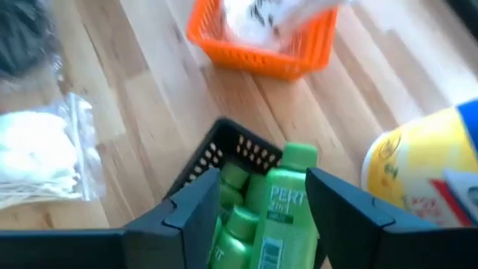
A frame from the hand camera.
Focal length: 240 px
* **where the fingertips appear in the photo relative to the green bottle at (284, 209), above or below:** above
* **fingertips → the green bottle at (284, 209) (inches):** 1.7
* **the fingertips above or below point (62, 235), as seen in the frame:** above
